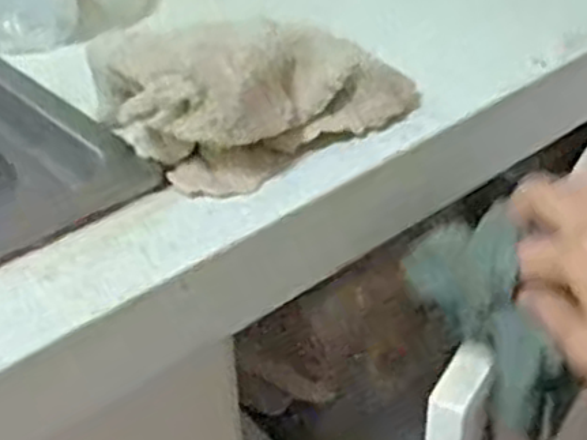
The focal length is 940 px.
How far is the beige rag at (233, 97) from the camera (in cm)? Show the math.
Edges: (100, 119), (418, 91)
Real size ≈ 14.0 cm
Size in pixels = √((418 - 100)² + (119 - 91)²) = 319 px
Distance = focal length × real size / size in pixels = 940 × 14.0 / 319 = 41.3 cm
